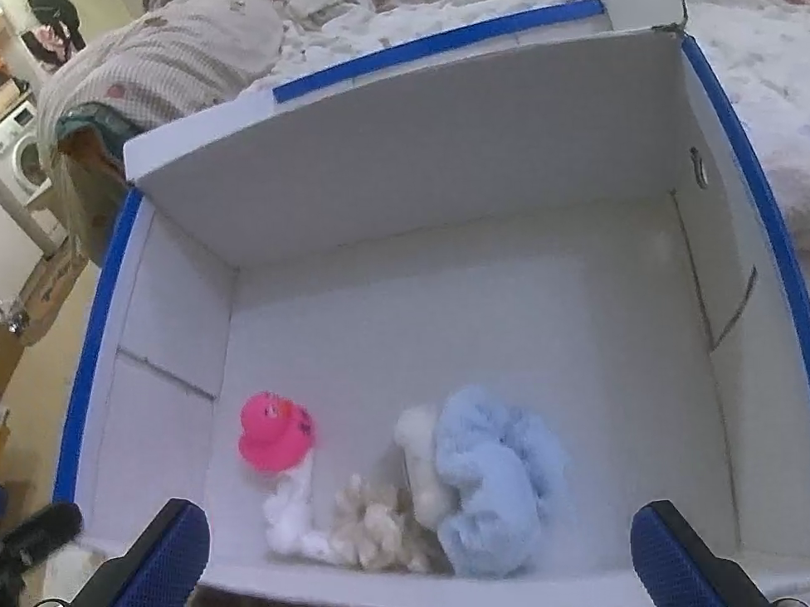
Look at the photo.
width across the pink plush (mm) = 42
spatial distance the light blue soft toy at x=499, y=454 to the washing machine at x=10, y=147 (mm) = 3190
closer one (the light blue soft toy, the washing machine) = light blue soft toy
